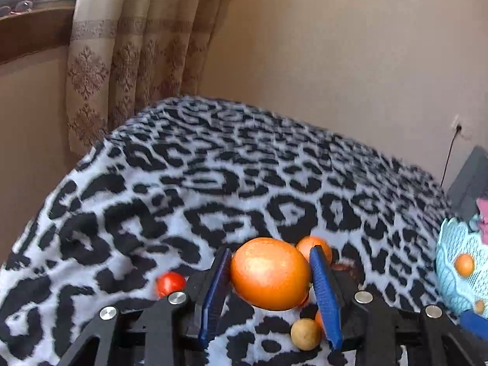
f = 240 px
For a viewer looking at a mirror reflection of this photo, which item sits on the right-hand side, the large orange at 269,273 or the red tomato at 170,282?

The red tomato.

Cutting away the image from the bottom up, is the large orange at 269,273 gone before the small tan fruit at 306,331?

No.

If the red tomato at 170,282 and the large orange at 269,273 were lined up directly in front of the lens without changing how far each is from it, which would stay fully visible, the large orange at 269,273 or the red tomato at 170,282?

The large orange.

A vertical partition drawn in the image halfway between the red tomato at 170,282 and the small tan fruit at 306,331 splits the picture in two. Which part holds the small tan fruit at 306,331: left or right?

Right.

